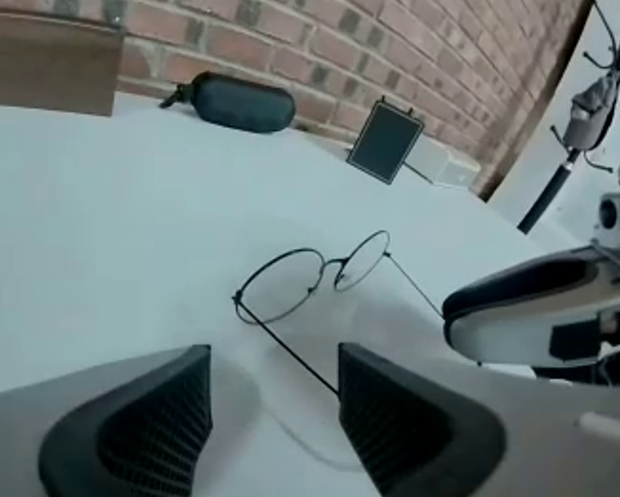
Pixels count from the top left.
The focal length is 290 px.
Operator: please estimate depth for pixel (250, 324)
Robot: ~16.4 cm
Operator: Work out how far pixel (409, 187) is from the camera's viewpoint.
Robot: ~53.6 cm
Operator: Which is the more faraway one, pixel (84, 160) or pixel (510, 311)?
Robot: pixel (84, 160)
Operator: How long would a straight line from pixel (84, 160) to pixel (510, 311) be?
Robot: ~31.2 cm
